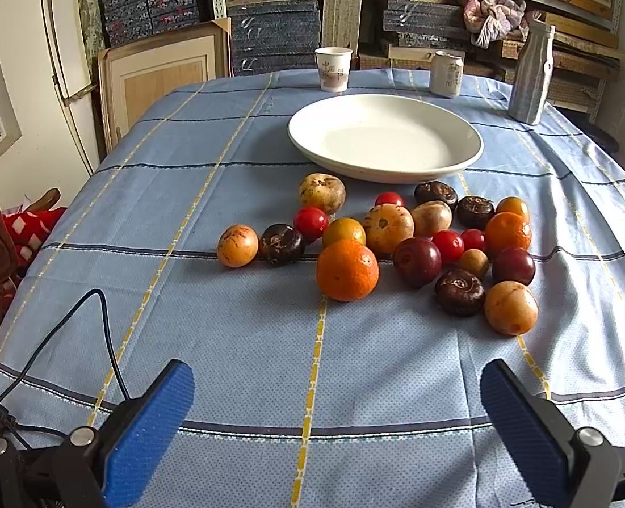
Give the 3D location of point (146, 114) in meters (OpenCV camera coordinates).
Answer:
(-0.336, -0.280, 0.604)

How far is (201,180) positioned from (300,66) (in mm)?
1221

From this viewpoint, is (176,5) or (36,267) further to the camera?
(176,5)

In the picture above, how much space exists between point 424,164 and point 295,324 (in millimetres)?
271

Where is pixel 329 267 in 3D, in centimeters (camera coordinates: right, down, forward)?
(1.2, 1.0, 25.6)

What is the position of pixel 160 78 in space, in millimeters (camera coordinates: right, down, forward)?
(-667, -759, 1274)

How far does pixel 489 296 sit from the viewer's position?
9.48 inches

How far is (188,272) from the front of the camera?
12.03 inches

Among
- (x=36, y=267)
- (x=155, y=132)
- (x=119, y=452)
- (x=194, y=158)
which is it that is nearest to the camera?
(x=119, y=452)

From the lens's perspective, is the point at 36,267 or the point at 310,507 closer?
the point at 310,507

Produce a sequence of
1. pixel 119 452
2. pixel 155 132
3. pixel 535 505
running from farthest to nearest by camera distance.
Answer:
pixel 155 132 → pixel 535 505 → pixel 119 452

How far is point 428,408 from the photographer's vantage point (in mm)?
193

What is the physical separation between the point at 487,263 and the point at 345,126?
1.027 ft

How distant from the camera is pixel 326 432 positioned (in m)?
0.188

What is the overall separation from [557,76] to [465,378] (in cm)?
168.4

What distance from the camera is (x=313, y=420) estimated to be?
0.641ft

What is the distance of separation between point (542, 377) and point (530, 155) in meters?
0.406

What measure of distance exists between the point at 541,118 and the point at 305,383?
0.689 metres

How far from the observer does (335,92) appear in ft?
2.102

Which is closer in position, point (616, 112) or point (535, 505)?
point (535, 505)

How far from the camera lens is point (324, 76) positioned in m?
0.625

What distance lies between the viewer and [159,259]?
320 mm

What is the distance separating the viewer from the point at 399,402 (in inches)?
7.85
